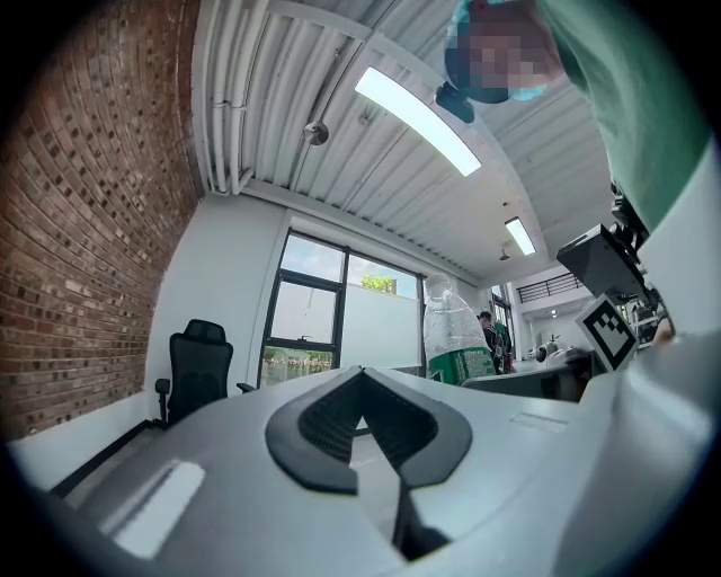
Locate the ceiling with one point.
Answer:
(337, 79)

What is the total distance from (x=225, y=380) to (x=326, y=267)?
178.5 cm

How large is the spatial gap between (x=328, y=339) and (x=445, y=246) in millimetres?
2565

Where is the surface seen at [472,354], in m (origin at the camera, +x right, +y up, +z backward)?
(0.105, -0.064, -0.134)

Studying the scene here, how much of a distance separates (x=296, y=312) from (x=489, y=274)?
14.877ft

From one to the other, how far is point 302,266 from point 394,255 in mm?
1484

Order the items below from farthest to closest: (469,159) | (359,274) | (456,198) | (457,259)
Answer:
1. (457,259)
2. (359,274)
3. (456,198)
4. (469,159)

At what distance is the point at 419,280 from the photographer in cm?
334.3

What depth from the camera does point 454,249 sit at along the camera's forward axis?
296.5 cm

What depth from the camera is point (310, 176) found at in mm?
1785

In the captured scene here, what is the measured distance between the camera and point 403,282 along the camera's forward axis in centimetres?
316.2

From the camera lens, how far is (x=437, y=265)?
10.498 ft

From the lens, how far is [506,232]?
2.260m

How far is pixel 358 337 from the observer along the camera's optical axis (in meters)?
2.333

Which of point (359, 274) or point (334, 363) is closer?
point (334, 363)

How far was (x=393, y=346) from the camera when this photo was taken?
2.605m

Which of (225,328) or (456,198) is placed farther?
(456,198)

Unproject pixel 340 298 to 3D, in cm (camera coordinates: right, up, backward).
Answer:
(-25.0, -16.9, -230.0)
